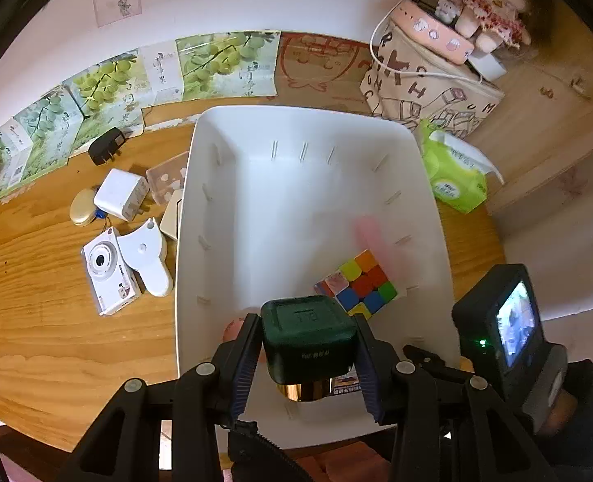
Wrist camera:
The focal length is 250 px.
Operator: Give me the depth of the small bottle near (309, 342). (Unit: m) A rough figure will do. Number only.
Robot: 0.09
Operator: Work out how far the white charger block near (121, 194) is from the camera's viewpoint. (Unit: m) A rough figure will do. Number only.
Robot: 0.24
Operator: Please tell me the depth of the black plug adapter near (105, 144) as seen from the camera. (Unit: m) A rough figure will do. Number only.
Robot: 0.26
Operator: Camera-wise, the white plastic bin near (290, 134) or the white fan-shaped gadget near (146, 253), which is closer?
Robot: white fan-shaped gadget
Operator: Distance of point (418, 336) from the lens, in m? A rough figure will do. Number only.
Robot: 0.24
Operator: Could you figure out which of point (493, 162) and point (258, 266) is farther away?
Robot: point (493, 162)
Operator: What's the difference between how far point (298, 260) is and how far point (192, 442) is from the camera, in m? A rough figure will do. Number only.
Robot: 0.23
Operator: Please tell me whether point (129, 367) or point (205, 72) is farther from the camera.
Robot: point (205, 72)
